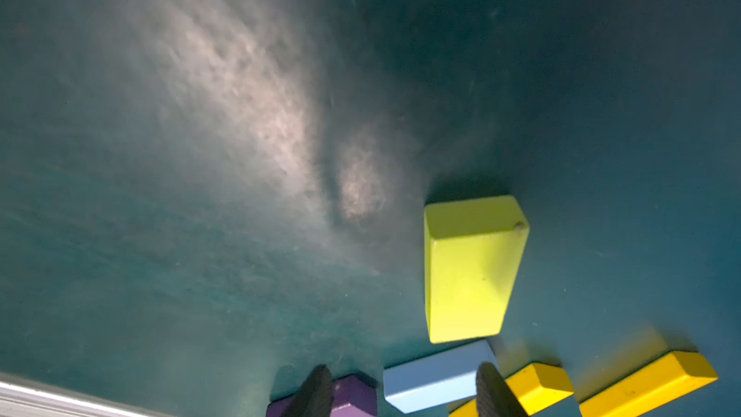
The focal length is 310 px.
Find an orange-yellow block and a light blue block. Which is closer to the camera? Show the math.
Orange-yellow block: at (680, 372), depth ≈ 18.9 cm
Light blue block: at (429, 382), depth ≈ 16.0 cm
Compare the depths: 16.0 < 18.9
Answer: light blue block
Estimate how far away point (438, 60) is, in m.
0.073
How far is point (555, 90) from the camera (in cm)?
8.0
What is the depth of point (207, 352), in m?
0.154
